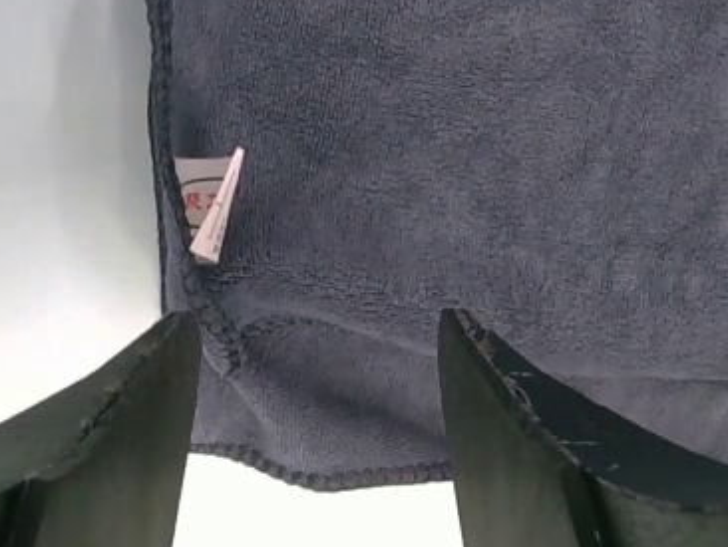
[request] How far away from the viewer does the point at 259,172 sit? I need it in m. Just the number.
[reply] 0.172
[request] Length of the straight line joining the point at 685,80 and the towel at 538,50? I need it in m. Just the number.
[reply] 0.043
[request] Of the white tag at 209,199 and the point at 685,80, is the latter farther from the camera? (Y/N)
[reply] Y.
[request] what's the real distance the white tag at 209,199 to the point at 259,172
I need it in m. Just the number.
[reply] 0.013
[request] What's the length of the vector from the point at 116,275 to the point at 82,257? I need it in m. Just the number.
[reply] 0.009
[request] Distance of the point at 82,257 from the lens? I need it in m. Just the number.
[reply] 0.181
[request] How far into the scene is the towel at 538,50, counting from the camera? I need it in m. Just the number.
[reply] 0.181
[request] Estimate the distance from the camera to the point at 323,313. I need it in m. Just the number.
[reply] 0.185
